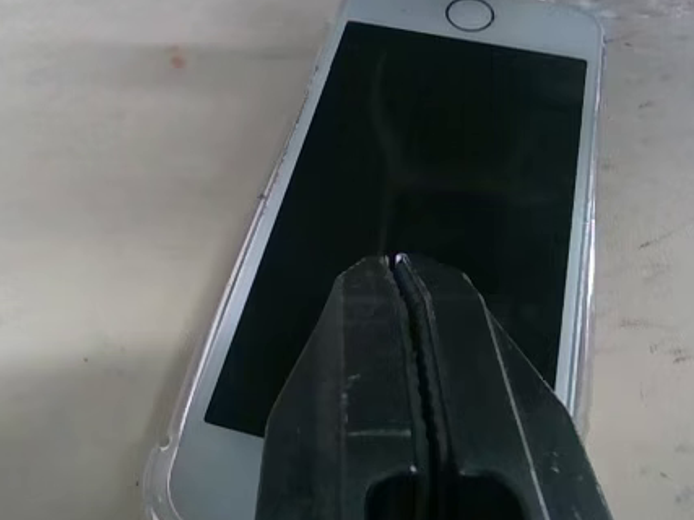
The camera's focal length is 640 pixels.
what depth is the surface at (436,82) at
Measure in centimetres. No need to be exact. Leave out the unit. 13
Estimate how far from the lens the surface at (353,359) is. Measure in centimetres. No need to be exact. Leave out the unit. 7
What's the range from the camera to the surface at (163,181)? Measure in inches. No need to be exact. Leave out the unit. 5
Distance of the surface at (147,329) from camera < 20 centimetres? yes
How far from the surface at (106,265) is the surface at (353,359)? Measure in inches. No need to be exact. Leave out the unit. 3
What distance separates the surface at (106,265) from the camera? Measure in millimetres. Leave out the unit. 119
